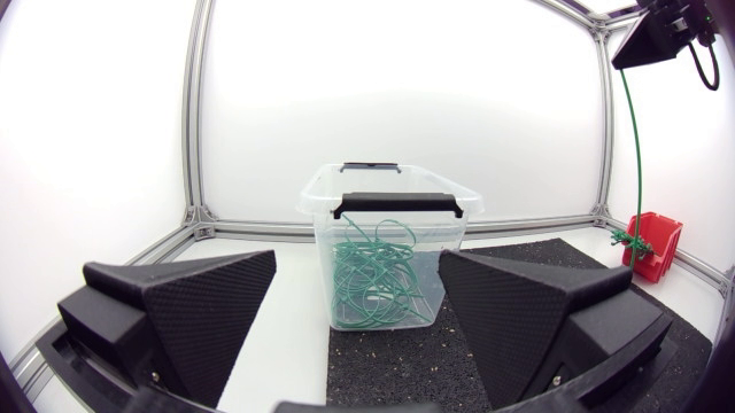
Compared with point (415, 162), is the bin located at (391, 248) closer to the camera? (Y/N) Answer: Y
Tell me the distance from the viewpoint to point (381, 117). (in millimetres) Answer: 596 mm
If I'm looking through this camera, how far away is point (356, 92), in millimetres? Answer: 581 mm
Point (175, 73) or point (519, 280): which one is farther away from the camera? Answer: point (175, 73)
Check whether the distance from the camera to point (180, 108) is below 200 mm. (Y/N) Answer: N
